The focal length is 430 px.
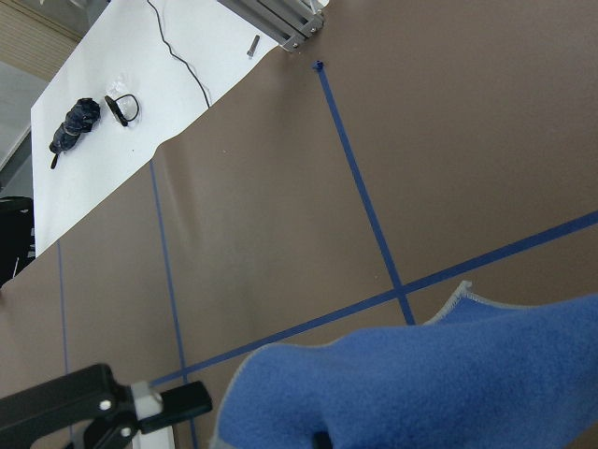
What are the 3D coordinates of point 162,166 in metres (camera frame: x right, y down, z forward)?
(-0.257, -0.105, 0.805)

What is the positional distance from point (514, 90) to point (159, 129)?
31.71 inches

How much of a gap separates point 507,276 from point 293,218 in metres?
0.279

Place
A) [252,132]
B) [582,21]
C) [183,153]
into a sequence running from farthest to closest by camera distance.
[183,153], [252,132], [582,21]

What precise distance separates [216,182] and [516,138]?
0.448 metres

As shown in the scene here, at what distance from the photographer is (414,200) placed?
48.6 centimetres

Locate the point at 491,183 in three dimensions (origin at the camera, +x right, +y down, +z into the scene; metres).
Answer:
(0.193, -0.040, 0.436)

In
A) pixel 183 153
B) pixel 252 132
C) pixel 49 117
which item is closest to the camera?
pixel 252 132

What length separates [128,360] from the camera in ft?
2.617

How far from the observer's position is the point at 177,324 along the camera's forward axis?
0.723m

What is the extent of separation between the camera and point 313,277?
560mm

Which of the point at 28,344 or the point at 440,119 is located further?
the point at 28,344

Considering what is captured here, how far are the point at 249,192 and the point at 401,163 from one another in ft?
0.815

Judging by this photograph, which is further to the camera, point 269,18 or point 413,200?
point 269,18

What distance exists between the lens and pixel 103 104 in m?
1.212

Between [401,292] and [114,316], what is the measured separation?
60.8cm

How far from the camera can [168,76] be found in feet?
3.353

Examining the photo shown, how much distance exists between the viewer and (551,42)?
16.42 inches

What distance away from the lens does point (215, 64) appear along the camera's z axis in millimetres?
912

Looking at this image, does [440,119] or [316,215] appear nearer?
[440,119]

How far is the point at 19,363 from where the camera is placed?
1103 mm

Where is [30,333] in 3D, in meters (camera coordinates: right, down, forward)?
(-0.677, 0.277, 1.081)

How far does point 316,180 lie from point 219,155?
0.209 metres
